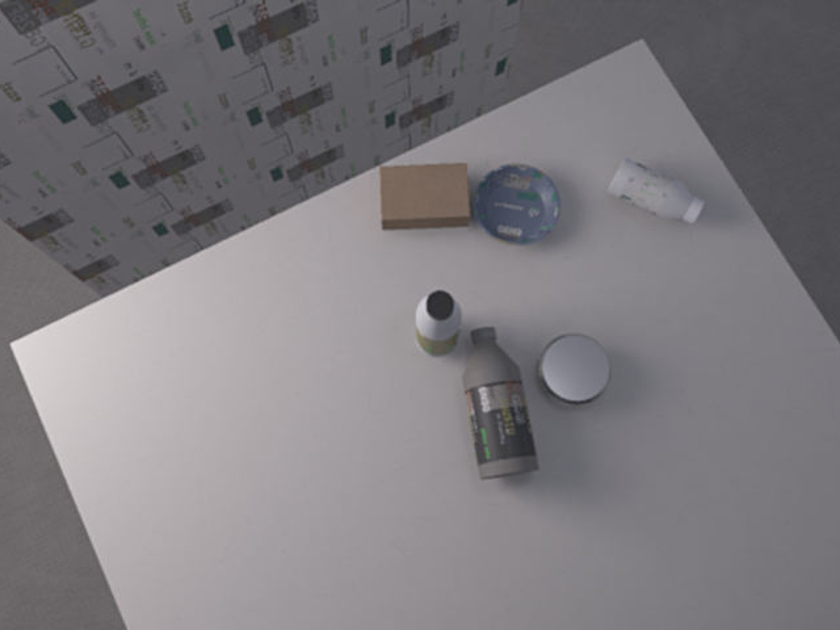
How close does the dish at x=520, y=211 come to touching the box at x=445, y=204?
~6 mm
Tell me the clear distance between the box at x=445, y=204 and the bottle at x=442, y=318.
~115 mm
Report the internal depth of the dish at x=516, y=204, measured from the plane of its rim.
~16 mm
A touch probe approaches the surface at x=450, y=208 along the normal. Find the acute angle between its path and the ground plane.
~90°
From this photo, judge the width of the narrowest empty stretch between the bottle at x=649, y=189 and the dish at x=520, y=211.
~60 mm
